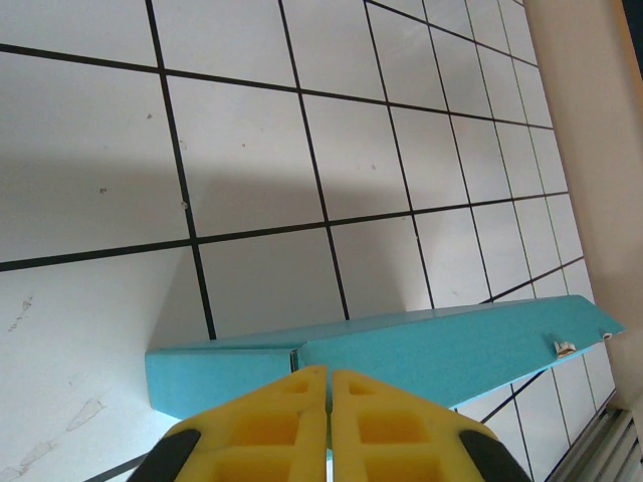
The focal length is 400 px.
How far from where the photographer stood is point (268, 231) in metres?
0.254

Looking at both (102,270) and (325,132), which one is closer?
(102,270)

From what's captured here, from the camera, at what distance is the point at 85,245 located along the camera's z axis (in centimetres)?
18.8

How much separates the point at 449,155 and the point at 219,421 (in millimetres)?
387

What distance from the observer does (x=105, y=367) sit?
185mm

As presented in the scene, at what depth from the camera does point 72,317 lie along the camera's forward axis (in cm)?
18.0

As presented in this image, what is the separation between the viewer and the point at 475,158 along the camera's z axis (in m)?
0.437

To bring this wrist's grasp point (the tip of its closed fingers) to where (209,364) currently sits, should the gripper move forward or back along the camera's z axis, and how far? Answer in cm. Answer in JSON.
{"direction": "forward", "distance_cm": 4.6}

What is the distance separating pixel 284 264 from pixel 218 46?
0.480 feet

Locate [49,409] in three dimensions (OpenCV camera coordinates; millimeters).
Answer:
(-116, 71, 169)

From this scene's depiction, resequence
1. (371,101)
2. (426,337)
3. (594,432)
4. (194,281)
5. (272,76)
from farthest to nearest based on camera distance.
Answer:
(594,432) > (371,101) > (272,76) > (194,281) > (426,337)

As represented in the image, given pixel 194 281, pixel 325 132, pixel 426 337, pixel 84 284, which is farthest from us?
pixel 325 132

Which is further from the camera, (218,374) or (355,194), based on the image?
(355,194)

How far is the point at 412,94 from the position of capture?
0.380 metres

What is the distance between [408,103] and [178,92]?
0.224 m

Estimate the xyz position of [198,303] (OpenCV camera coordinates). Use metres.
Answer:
(-0.066, 0.033, 0.217)

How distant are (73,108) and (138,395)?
0.473ft

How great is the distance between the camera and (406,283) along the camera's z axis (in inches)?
12.95

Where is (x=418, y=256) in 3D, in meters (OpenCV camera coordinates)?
(0.086, 0.012, 0.344)

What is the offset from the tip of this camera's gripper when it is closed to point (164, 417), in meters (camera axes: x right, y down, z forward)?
(-0.079, 0.053, 0.103)

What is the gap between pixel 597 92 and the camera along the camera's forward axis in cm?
59.2

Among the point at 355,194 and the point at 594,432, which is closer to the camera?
the point at 355,194

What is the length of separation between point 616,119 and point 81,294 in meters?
0.706

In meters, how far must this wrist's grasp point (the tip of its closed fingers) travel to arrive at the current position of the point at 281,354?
0.018

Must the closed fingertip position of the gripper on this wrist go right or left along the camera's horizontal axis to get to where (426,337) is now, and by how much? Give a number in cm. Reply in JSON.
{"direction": "right", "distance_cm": 3.4}

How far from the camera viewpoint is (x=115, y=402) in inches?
7.27
